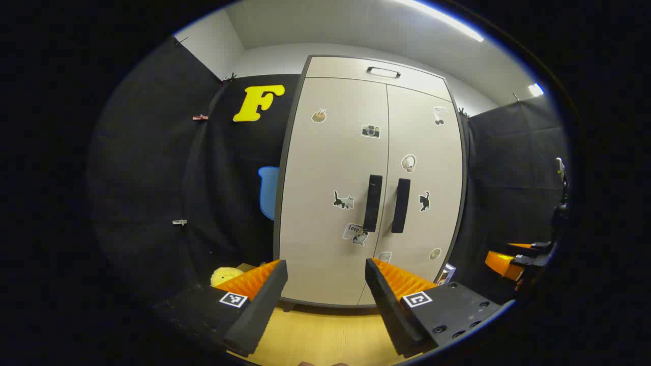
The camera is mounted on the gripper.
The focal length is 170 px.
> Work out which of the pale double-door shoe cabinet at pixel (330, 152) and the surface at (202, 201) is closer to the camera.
The pale double-door shoe cabinet at pixel (330, 152)
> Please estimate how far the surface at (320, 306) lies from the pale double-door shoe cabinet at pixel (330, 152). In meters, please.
0.570 m
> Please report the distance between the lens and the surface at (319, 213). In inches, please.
15.5 in
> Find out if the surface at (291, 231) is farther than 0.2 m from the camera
Yes
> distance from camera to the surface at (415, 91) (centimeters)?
37.5 cm
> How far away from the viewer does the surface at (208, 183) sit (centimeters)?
77.2 cm
